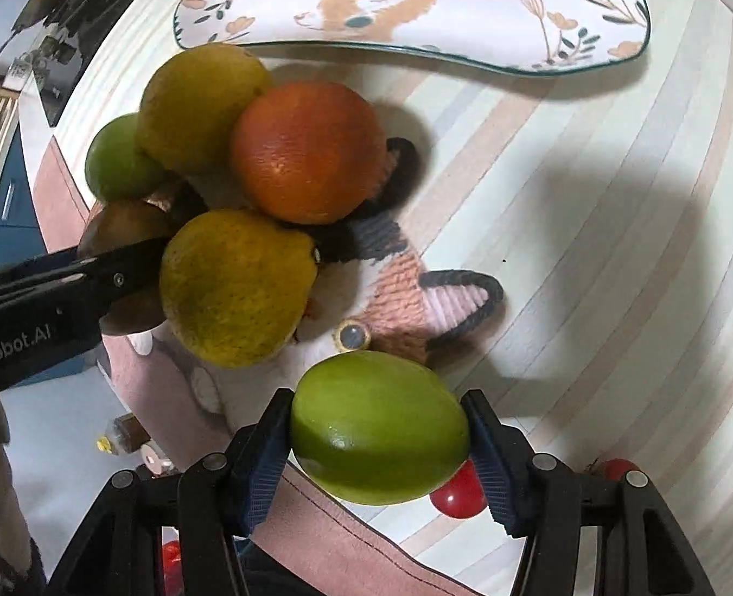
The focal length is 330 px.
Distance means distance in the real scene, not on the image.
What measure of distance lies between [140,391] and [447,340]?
0.194 metres

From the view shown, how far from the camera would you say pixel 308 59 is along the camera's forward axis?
0.456 ft

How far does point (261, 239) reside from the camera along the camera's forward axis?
0.102 m

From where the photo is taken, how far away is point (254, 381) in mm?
152

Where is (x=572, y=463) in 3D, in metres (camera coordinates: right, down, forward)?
(0.090, 0.072, 0.113)

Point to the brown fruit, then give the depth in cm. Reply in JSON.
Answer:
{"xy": [120, 236], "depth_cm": 11.4}

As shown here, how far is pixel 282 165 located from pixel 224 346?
5.9cm

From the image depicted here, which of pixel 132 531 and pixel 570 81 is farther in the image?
pixel 570 81

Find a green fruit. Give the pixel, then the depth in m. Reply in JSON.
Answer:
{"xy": [377, 426], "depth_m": 0.084}

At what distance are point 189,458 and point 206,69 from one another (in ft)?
0.676

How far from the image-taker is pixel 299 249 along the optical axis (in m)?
0.112

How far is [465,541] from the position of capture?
0.127 metres

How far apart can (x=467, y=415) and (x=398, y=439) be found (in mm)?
29

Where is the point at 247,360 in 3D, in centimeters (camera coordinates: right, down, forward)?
(-4.1, 2.1, 10.8)

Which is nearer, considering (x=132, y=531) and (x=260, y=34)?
(x=132, y=531)

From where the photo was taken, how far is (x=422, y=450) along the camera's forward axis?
83 mm

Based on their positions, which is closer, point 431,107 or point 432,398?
point 432,398

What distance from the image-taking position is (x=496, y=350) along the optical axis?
12.3 centimetres

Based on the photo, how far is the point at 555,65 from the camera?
89 millimetres

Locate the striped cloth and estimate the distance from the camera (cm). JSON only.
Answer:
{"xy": [625, 265], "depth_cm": 10.6}
